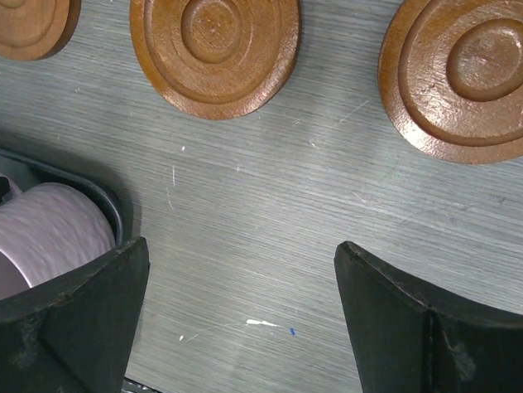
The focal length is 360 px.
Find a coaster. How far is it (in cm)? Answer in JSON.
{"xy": [217, 46], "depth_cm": 22.3}
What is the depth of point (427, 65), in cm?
19.3
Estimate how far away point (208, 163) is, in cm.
26.6
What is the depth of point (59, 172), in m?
0.280
